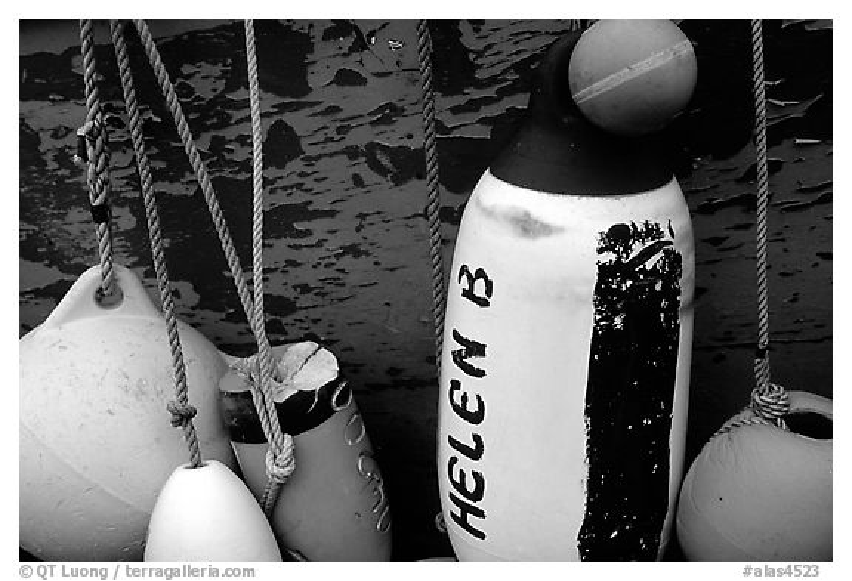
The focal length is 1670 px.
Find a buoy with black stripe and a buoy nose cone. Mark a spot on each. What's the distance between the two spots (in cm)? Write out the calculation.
Buoy with black stripe: at (567, 345), depth ≈ 198.3 cm
Buoy nose cone: at (209, 519), depth ≈ 203.6 cm
Offset across the image ≈ 48.3 cm
Depth offset = 203.6 − 198.3 = 5.3 cm
Distance = √(offset across the image² + depth offset²) = √(48.3² + 5.3²) = 48.6 cm
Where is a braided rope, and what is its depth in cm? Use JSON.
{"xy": [258, 323], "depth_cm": 211.9}
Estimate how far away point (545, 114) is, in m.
1.996
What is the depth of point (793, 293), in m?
2.308
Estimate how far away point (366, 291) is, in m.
2.356
